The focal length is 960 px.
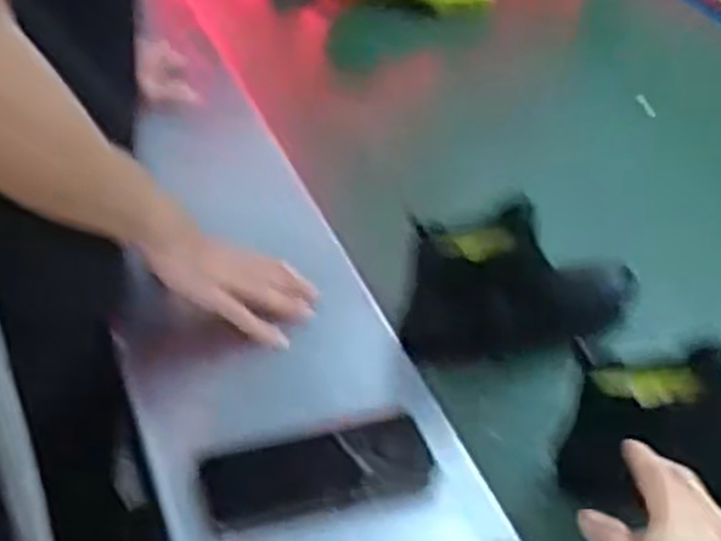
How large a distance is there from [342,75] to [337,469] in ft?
2.915

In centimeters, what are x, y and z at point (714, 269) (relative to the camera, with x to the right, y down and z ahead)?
(41.0, 0.1, 112.1)

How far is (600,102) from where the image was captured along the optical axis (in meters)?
1.332

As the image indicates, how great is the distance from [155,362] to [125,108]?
0.217 meters

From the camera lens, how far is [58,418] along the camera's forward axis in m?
1.016

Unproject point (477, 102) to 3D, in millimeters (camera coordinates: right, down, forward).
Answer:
(170, -238, 1438)

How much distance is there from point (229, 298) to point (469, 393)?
0.721ft

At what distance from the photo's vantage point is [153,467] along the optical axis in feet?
2.300

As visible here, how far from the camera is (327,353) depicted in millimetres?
825

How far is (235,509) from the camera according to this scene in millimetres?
687

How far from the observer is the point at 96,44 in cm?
76.2

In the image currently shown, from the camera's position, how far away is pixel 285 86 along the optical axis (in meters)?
1.501

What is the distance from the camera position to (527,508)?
2.358 ft

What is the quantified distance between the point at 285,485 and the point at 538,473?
204mm

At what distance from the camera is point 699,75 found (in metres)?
1.294

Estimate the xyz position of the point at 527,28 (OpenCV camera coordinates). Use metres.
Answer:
(0.295, -0.421, 1.770)
